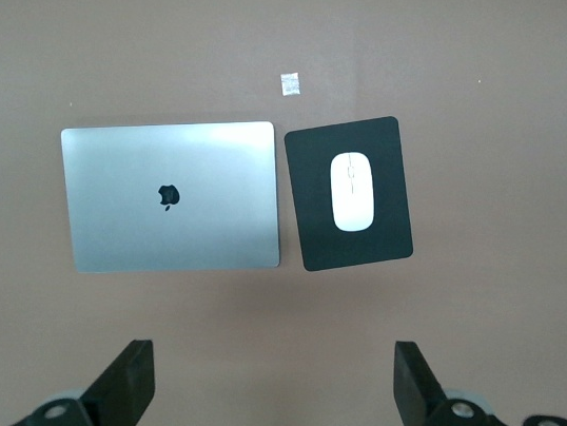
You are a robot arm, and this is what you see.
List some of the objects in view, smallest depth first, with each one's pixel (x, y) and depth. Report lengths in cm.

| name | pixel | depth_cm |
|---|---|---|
| small white sticker | [290, 82] | 57.3 |
| black mouse pad | [310, 153] | 58.6 |
| silver laptop | [181, 196] | 58.7 |
| white computer mouse | [351, 173] | 59.0 |

